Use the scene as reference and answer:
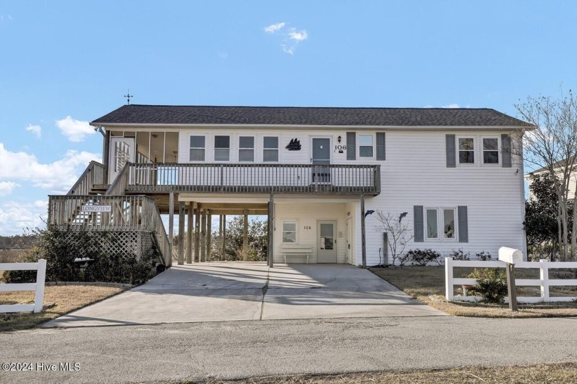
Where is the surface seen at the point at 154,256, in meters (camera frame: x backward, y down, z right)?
(-15.27, 2.07, -4.29)

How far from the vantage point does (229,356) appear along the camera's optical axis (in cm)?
580

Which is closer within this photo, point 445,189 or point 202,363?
point 202,363

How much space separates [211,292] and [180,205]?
7.34m

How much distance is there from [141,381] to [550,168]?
52.1 feet

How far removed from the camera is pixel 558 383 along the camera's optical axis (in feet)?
15.6

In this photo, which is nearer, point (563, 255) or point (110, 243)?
point (110, 243)

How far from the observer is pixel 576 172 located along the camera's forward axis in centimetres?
1923

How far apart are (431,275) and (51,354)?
462 inches

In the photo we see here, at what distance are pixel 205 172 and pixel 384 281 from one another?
7907 millimetres

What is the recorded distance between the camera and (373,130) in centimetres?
1897

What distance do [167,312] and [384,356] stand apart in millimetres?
4968

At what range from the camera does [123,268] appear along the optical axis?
43.3 feet

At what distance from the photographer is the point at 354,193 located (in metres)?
17.9

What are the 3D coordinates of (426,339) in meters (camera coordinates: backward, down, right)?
(-6.73, 2.08, 1.96)

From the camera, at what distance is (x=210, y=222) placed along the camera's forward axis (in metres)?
24.2

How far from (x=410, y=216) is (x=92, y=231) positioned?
450 inches

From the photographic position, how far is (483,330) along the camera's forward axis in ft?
24.2

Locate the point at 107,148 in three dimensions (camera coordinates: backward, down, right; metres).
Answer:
(-19.02, -1.73, -7.23)

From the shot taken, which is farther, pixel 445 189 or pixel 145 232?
pixel 445 189

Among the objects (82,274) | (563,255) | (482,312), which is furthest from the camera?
(563,255)

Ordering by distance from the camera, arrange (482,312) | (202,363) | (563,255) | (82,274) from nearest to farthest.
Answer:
1. (202,363)
2. (482,312)
3. (82,274)
4. (563,255)

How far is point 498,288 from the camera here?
33.3 ft
